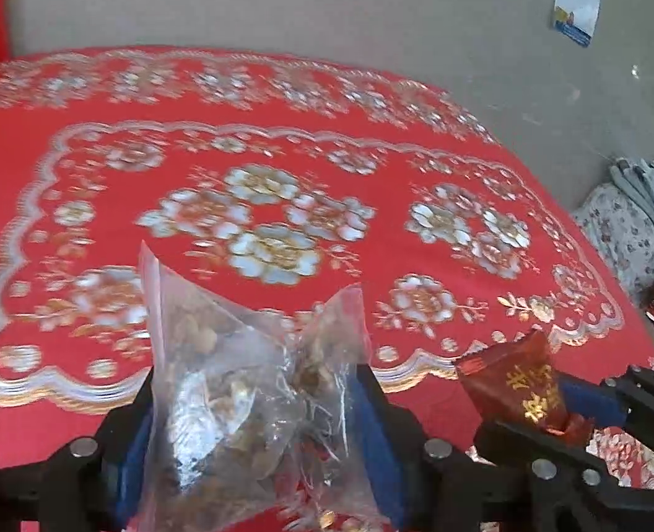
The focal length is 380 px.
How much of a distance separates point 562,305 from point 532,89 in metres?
0.721

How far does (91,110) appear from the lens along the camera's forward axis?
12.41 inches

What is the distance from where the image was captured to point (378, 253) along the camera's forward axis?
0.273m

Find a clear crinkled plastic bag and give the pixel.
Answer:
[246,406]

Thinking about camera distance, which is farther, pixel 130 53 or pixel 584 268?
pixel 130 53

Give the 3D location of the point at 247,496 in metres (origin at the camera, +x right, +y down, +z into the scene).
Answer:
(-0.019, 0.061, 0.086)

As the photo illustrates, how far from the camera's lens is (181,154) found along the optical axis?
29.2 cm

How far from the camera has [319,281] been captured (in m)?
0.236

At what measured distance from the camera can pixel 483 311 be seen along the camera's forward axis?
0.264m

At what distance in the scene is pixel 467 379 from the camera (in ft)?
0.419

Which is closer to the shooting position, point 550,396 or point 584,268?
point 550,396

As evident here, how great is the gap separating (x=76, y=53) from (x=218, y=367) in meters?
0.617

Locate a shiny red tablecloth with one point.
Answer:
(389, 170)

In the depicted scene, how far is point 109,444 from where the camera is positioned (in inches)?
2.74

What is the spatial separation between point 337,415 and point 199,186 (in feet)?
0.712

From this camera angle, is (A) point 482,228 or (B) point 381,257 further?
(A) point 482,228

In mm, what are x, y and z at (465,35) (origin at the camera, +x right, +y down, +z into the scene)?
(303, -461, 638)

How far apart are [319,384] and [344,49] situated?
662 mm

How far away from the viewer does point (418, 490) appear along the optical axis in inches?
2.73
